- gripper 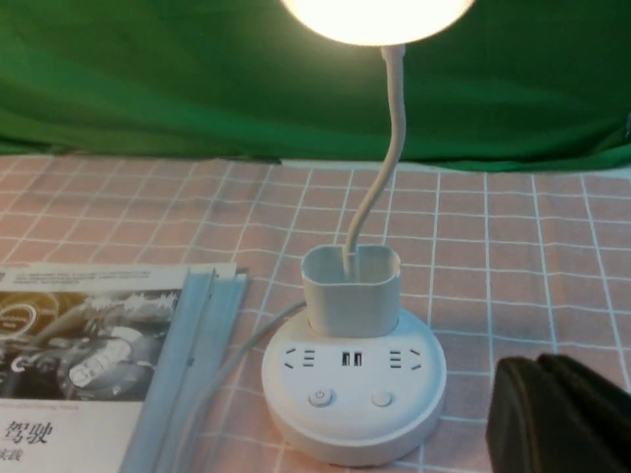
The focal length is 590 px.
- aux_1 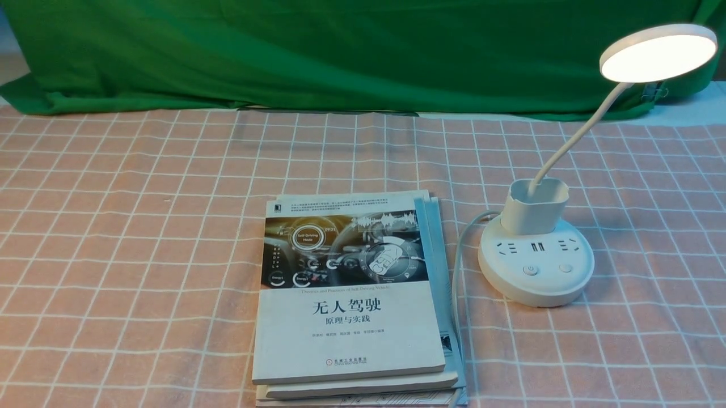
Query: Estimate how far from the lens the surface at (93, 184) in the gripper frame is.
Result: 67.7 centimeters
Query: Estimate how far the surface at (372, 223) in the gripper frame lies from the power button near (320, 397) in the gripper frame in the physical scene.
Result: 22.6 centimeters
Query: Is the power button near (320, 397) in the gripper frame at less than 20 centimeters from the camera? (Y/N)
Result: N
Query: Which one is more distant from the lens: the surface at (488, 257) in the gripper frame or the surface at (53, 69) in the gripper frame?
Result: the surface at (53, 69) in the gripper frame
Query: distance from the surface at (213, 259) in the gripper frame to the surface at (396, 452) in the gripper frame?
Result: 25.6 centimeters
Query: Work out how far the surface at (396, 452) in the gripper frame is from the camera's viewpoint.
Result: 38.9 centimeters
